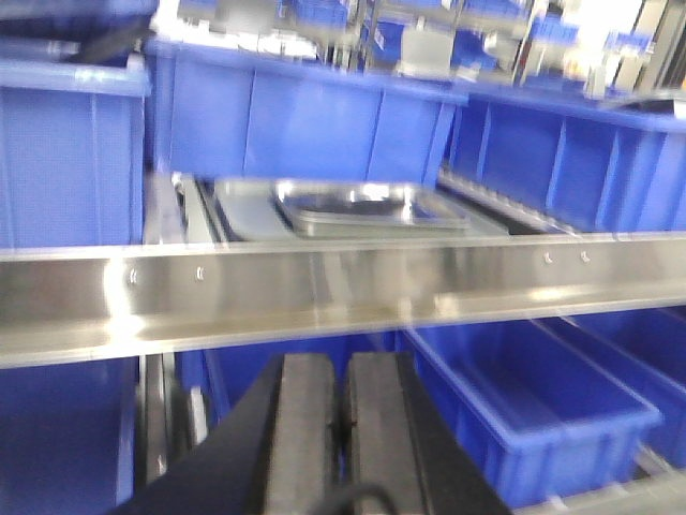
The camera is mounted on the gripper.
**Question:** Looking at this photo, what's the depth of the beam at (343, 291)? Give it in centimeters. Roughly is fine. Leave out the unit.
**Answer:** 55

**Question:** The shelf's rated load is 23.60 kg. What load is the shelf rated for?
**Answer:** 23.60 kg

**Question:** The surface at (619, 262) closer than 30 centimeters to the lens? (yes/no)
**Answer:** no

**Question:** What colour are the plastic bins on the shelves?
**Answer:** Blue

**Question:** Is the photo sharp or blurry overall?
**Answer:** Somewhat blurry

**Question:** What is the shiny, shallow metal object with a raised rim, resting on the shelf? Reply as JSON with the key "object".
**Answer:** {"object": "metal tray"}

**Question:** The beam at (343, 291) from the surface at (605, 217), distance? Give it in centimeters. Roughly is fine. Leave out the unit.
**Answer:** 42

